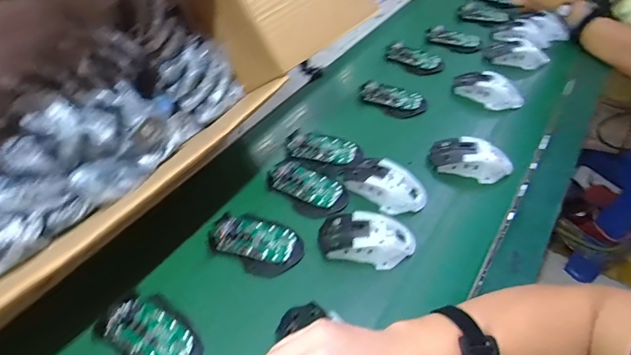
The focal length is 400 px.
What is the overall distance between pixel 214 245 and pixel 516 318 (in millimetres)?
336

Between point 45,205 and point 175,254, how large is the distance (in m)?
0.180

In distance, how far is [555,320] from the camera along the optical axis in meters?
0.358

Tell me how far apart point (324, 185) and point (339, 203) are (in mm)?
32

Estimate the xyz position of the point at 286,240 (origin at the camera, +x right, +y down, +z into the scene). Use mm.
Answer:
(-36, 78, 491)

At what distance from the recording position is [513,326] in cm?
35.6

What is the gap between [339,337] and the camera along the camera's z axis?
324mm

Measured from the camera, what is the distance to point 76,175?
1.379 feet

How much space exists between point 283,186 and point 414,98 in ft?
0.942

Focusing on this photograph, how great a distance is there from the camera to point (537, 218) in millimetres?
524

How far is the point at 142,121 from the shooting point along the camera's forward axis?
448 mm

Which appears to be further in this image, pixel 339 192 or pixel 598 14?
pixel 598 14

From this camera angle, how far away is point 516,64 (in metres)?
0.766

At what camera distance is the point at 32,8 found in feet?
1.549

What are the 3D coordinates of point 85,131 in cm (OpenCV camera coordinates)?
(-24.4, -4.9, 42.3)

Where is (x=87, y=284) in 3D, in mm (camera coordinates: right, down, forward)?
(-390, 182, 679)

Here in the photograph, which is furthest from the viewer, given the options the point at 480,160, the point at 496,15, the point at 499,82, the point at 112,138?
the point at 496,15

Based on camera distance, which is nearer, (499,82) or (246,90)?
(246,90)

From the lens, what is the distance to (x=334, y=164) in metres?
0.592

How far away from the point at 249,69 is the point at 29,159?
269 mm

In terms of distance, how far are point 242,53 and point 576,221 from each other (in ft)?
3.678

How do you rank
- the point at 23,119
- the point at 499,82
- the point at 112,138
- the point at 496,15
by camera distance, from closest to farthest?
1. the point at 23,119
2. the point at 112,138
3. the point at 499,82
4. the point at 496,15

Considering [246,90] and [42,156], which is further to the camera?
[246,90]
